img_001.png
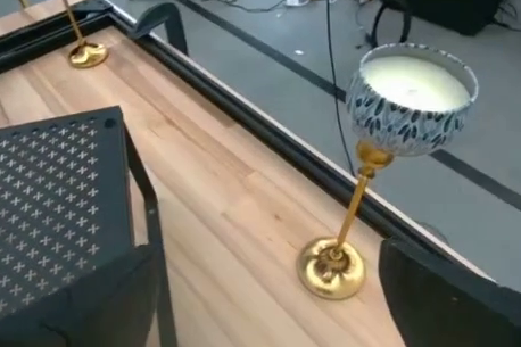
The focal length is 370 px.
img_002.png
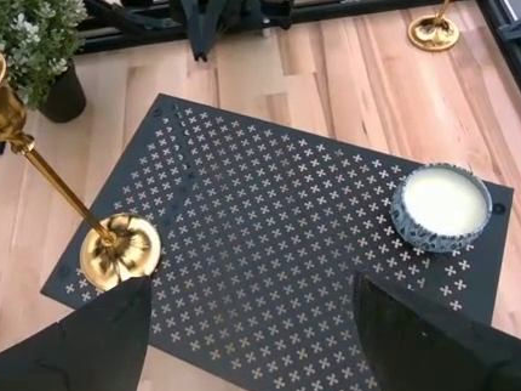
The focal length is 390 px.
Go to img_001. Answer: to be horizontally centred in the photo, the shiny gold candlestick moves right.
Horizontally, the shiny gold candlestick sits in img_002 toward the right.
